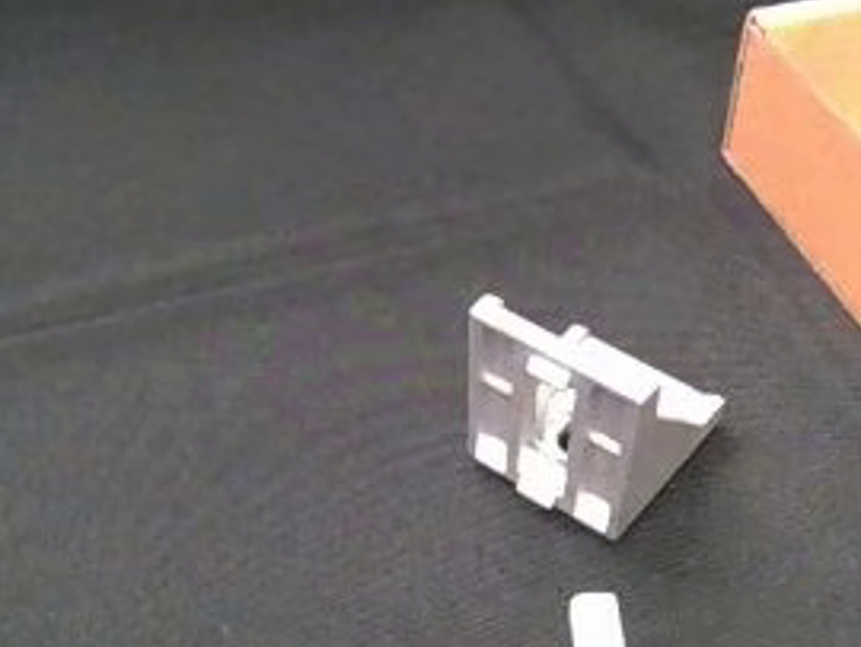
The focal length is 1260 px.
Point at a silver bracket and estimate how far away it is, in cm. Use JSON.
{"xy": [581, 425], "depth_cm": 21.4}
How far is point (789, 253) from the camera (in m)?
0.29
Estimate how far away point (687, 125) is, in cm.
31.9
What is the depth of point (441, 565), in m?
0.23
